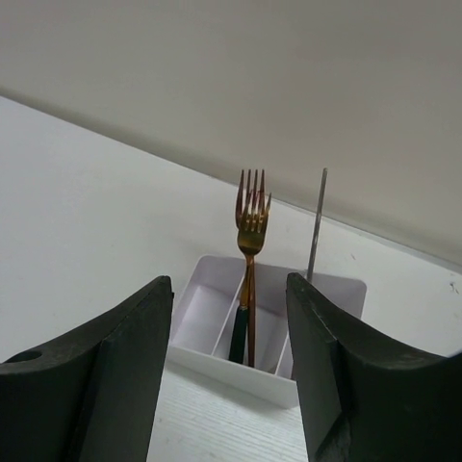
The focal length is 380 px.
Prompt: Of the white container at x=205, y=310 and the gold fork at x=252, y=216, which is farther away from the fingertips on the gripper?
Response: the white container

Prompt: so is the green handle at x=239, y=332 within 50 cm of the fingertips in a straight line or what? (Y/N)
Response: Y

